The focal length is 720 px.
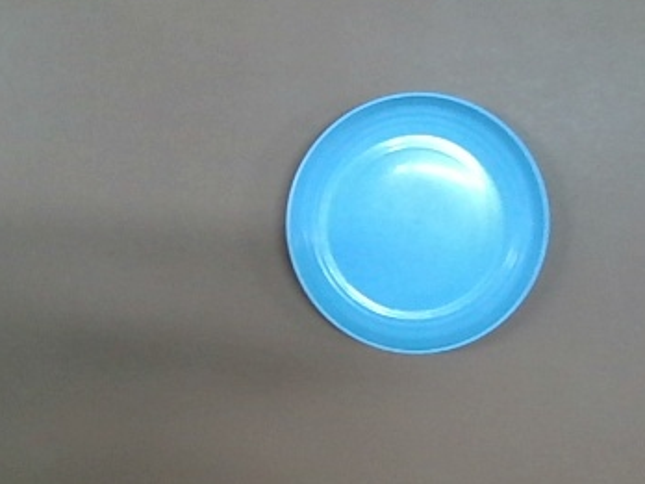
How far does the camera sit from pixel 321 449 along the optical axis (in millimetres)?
594

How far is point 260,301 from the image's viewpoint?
23.02 inches

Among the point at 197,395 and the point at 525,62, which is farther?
the point at 197,395

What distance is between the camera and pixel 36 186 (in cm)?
59.2

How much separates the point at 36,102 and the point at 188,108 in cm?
12.2

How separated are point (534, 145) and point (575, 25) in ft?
0.301

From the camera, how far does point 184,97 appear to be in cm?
57.3

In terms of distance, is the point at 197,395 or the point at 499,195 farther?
the point at 197,395

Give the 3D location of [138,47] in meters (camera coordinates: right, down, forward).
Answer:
(-0.141, -0.149, 0.572)

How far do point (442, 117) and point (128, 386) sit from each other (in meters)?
0.337

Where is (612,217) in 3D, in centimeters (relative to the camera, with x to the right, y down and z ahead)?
(22.5, -1.9, 54.8)

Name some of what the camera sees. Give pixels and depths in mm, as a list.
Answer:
- blue plate (419,221): 561 mm

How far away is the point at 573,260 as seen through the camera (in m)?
0.554

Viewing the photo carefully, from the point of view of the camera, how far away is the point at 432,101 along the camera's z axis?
0.535m

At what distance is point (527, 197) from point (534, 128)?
0.053m

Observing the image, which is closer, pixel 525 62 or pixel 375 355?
pixel 525 62

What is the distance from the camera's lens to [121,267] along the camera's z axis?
59.3 centimetres

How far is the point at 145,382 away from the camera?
0.603m
